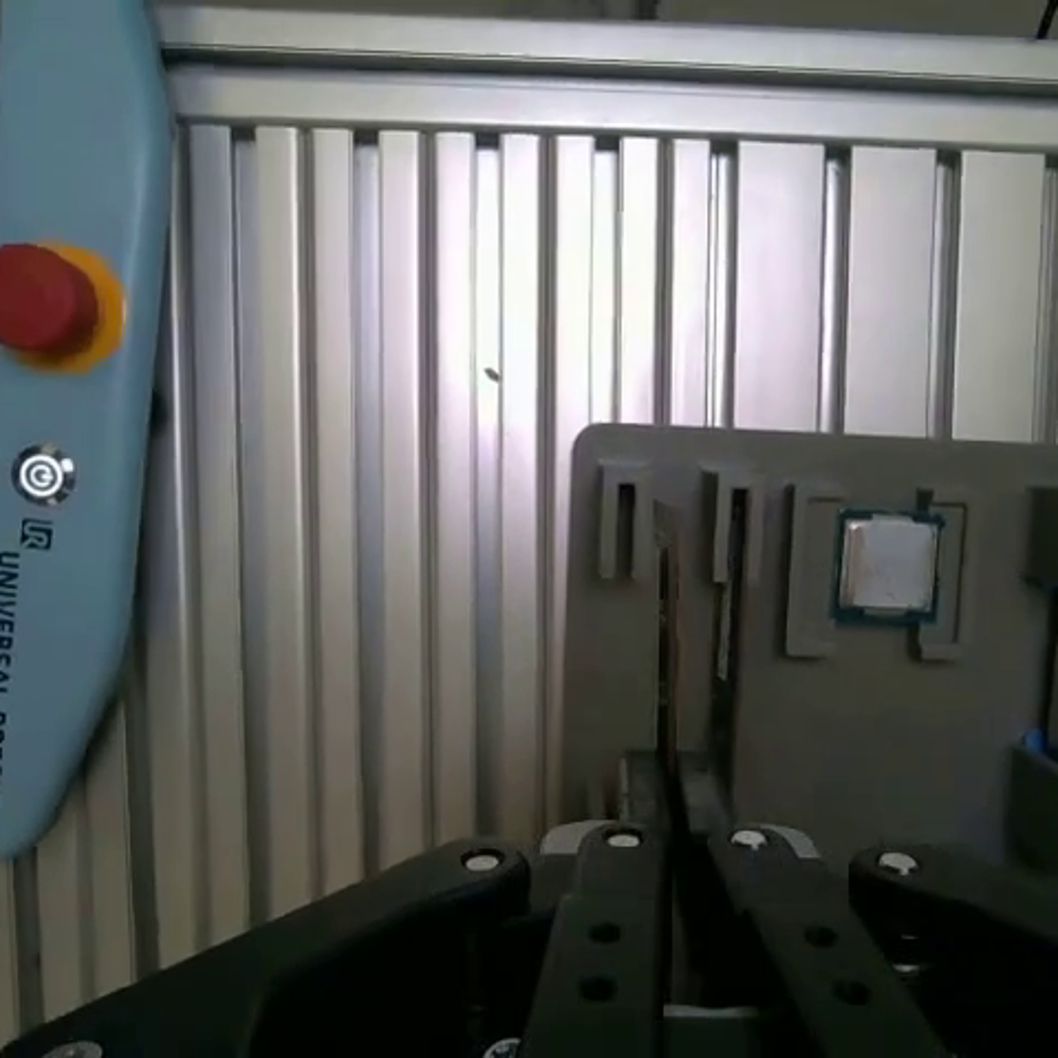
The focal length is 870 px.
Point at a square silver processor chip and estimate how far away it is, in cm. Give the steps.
Location: (889, 549)
Endpoints: (885, 612), (890, 515)
Size in pixels = √((890 − 885)² + (612 − 515)²) = 97 px
True size ≈ 3.2 cm
Distance = focal length × true size ÷ size in pixels = 870 × 3.2 ÷ 97 = 28.7 cm
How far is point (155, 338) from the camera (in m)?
0.260
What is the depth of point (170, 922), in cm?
30.1
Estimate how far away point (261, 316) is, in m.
0.286
